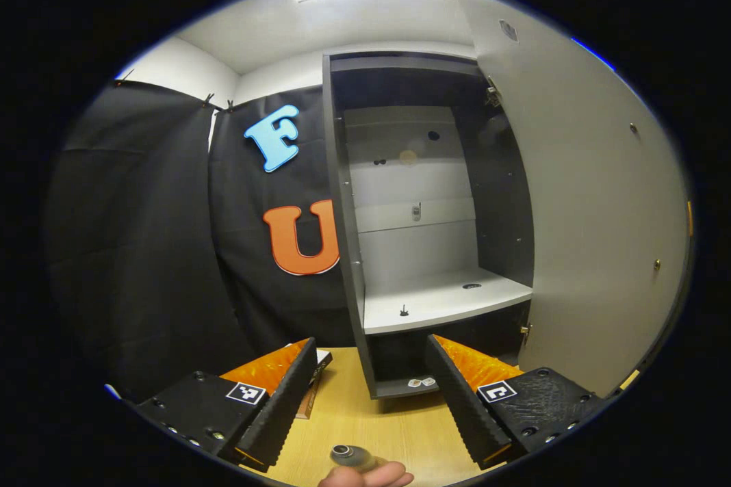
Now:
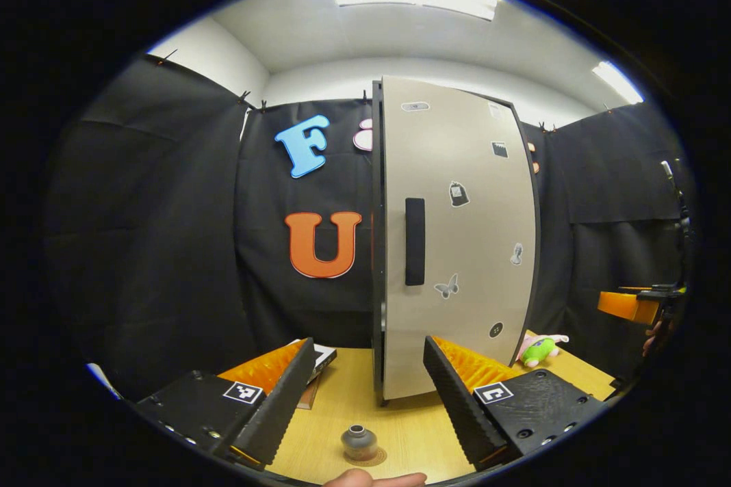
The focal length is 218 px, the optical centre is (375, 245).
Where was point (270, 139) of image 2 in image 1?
[240, 136]
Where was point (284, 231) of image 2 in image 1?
[264, 229]
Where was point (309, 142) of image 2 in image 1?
[279, 134]
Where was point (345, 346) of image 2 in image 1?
[345, 345]
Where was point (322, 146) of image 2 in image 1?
[293, 135]
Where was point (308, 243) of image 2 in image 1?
[290, 238]
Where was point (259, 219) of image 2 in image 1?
[237, 220]
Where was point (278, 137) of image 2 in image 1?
[247, 134]
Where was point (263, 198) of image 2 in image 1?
[238, 198]
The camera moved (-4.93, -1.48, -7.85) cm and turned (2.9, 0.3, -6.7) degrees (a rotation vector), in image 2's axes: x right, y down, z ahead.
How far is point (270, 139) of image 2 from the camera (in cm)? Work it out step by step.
Match in image 1: (240, 136)
Lens distortion: too large to triangulate
Depth ≈ 84.8 cm
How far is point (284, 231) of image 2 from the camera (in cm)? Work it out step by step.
Match in image 1: (264, 229)
Lens distortion: too large to triangulate
Depth ≈ 84.9 cm
